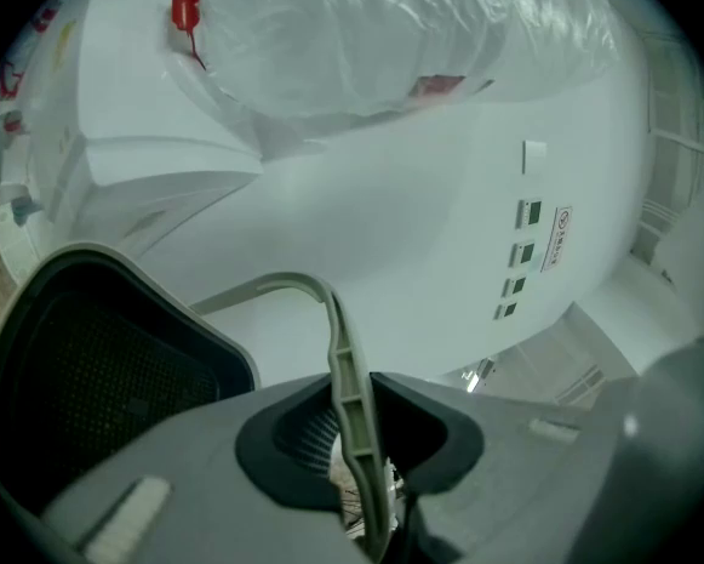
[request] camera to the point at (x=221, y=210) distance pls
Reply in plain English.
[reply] The depth is 30.9 centimetres.
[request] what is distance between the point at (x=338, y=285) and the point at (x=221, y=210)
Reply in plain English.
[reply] 30.8 centimetres
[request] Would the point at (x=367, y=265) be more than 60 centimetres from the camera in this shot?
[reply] No
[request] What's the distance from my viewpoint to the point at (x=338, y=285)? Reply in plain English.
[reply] 44.2 centimetres or so.
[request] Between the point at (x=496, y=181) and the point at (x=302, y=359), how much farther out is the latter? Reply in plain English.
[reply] That's about 28.1 centimetres.
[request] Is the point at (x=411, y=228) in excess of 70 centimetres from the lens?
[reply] No
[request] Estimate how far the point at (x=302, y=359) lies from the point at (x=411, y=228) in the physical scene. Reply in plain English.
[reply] Best guess: 54.4 centimetres.
